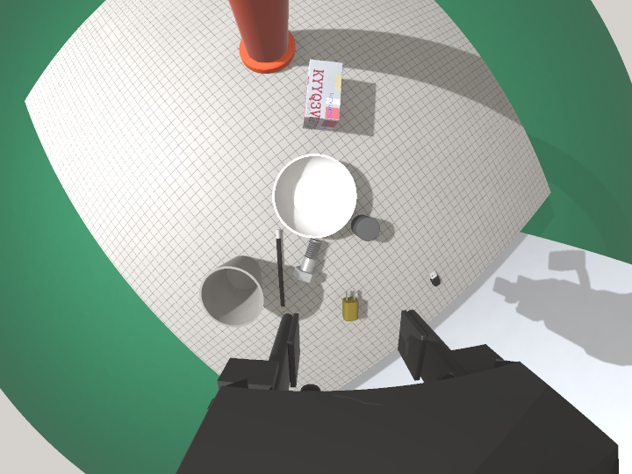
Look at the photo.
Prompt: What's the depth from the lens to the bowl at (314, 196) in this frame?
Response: 410 mm

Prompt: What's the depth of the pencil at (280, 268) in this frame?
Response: 423 mm

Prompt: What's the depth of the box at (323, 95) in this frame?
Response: 318 mm

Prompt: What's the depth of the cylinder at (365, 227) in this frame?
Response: 388 mm

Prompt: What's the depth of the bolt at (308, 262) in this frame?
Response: 407 mm

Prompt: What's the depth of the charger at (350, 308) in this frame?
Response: 425 mm

